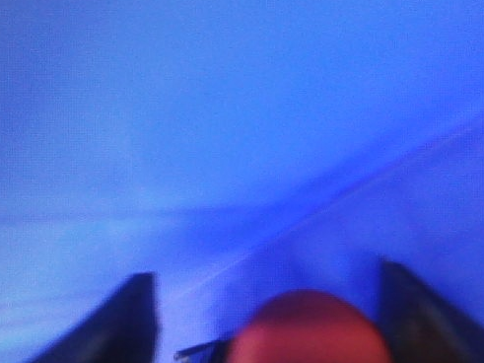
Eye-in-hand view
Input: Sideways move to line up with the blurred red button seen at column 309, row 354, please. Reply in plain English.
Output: It's 0.008 metres to the right.
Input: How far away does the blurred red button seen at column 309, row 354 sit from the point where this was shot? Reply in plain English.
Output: It's roughly 0.102 metres from the lens.
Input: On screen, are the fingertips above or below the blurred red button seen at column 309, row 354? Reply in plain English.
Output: In the picture, the fingertips are above the blurred red button seen at column 309, row 354.
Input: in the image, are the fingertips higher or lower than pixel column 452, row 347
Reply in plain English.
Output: In the image, the fingertips appear higher than pixel column 452, row 347.
